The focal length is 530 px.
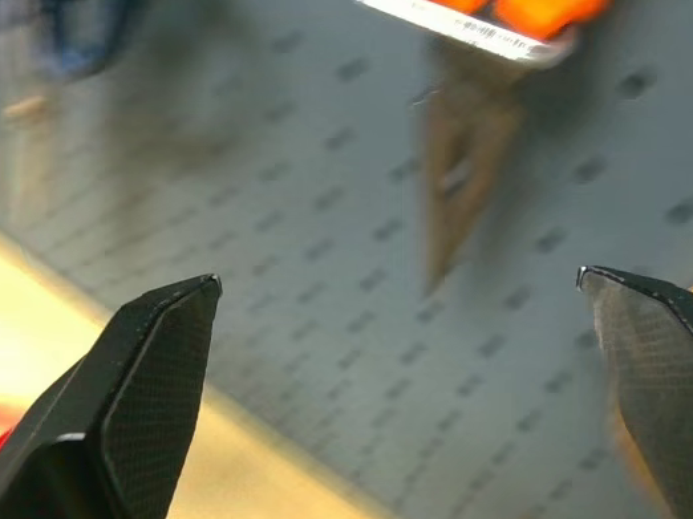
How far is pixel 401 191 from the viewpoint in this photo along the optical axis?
0.550ft

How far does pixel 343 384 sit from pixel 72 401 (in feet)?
0.589

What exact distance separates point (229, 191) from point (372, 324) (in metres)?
0.078

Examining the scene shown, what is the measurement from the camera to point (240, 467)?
10.49 inches

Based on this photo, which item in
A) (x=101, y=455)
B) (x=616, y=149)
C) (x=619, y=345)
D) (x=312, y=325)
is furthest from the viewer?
(x=312, y=325)

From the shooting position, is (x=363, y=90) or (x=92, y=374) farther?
(x=363, y=90)

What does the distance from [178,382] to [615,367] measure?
7.7 cm

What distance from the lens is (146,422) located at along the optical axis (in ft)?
0.236

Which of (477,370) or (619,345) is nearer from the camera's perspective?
(619,345)

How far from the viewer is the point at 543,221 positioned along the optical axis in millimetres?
147

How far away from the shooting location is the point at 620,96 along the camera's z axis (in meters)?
0.124

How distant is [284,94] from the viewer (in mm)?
169

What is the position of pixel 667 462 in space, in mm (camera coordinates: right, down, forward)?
(49, 31, 79)

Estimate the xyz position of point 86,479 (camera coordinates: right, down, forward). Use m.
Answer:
(-0.031, 0.027, 0.063)

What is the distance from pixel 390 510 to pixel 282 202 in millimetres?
167

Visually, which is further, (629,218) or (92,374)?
(629,218)

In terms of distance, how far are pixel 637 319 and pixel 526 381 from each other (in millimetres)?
104

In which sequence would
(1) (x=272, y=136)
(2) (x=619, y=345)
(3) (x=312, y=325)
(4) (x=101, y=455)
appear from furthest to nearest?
(3) (x=312, y=325), (1) (x=272, y=136), (2) (x=619, y=345), (4) (x=101, y=455)

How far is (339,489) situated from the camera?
0.264 m

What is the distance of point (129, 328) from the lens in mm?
77

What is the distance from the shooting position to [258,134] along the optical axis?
0.604ft

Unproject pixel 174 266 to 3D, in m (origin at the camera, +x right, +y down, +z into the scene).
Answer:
(-0.083, 0.003, 0.254)

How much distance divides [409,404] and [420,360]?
0.027 metres
